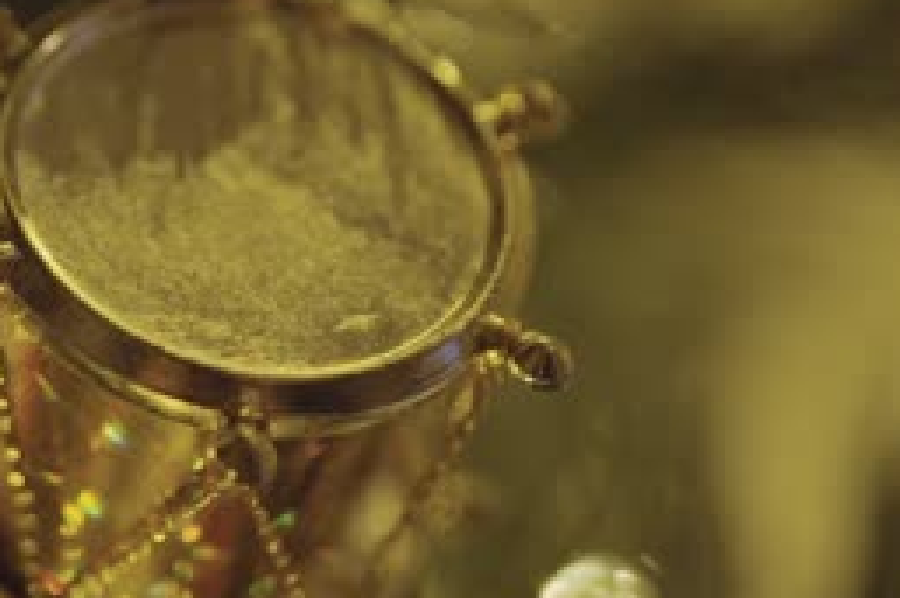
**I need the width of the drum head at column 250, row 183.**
The real width of the drum head at column 250, row 183 is roughly 4.0 cm.

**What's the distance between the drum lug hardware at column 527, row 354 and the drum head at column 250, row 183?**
The distance from the drum lug hardware at column 527, row 354 to the drum head at column 250, row 183 is 2.6 cm.

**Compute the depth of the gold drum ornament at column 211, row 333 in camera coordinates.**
The gold drum ornament at column 211, row 333 has a depth from the camera of 20.0 cm.

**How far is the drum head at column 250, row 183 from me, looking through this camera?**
In camera coordinates, the drum head at column 250, row 183 has a depth of 20.9 cm.

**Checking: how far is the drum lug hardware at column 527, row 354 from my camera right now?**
The photo places the drum lug hardware at column 527, row 354 at a depth of 20.2 cm.

